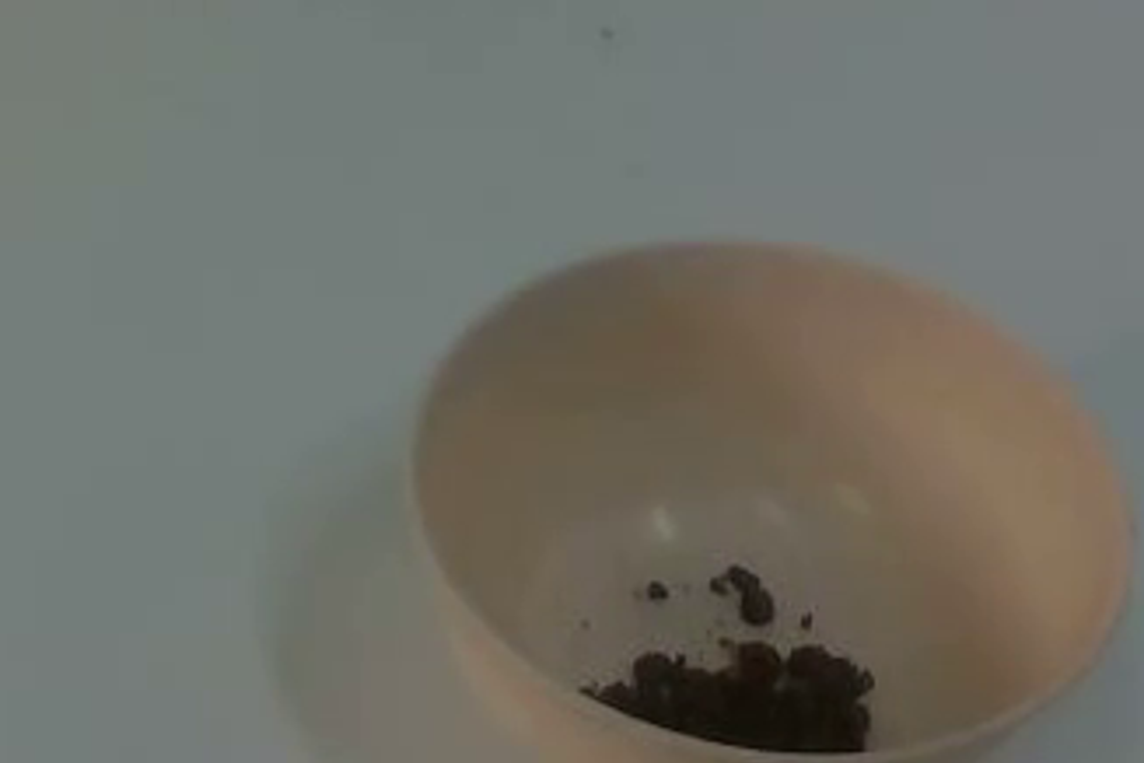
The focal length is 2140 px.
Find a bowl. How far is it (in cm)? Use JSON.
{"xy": [673, 414], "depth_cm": 51.3}
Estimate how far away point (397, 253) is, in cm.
59.4
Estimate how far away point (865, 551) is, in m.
0.517
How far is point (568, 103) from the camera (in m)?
0.638
